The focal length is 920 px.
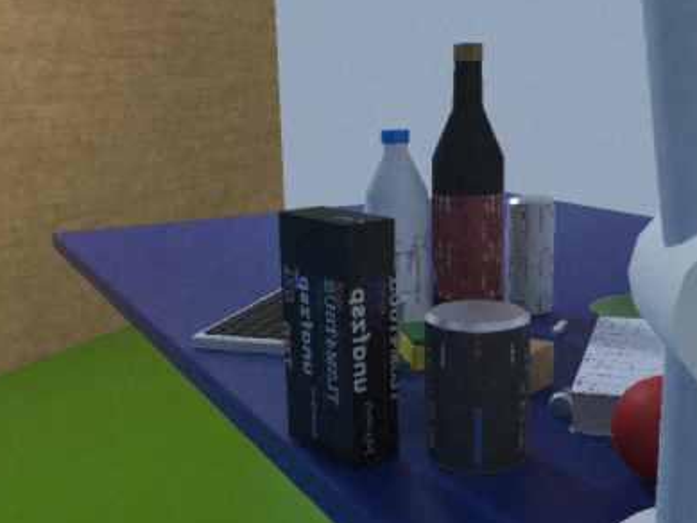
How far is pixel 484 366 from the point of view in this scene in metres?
0.615

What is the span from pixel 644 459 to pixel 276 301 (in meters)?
0.572

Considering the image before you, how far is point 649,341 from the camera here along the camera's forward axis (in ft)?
2.711

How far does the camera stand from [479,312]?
2.105 ft

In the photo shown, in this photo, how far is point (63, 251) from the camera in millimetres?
1642

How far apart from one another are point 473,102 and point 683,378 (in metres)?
0.566

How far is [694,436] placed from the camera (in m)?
0.425

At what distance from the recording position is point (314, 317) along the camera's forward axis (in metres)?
0.663

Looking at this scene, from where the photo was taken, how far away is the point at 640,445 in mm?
589

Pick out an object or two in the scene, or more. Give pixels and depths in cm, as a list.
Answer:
- box [341, 334]: 63.7 cm
- bottle [466, 194]: 94.4 cm
- can [477, 385]: 61.8 cm

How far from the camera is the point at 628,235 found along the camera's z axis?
5.078 ft

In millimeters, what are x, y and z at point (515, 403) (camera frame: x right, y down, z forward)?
(114, 98, 628)

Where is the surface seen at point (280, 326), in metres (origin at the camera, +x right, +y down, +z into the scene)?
(-0.072, 0.069, 0.976)
